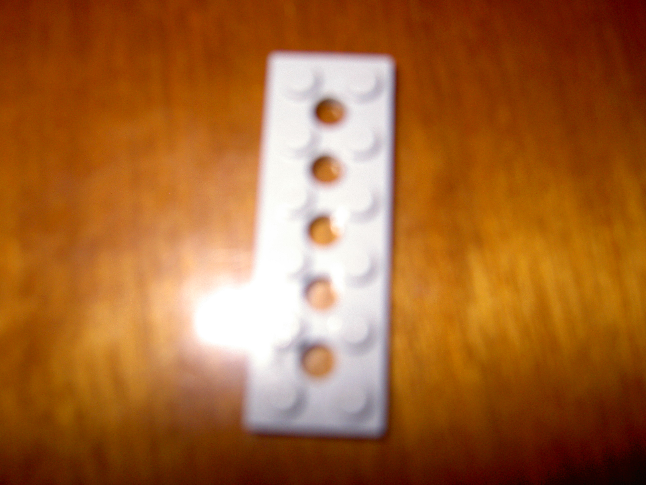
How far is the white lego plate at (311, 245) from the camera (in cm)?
7.9
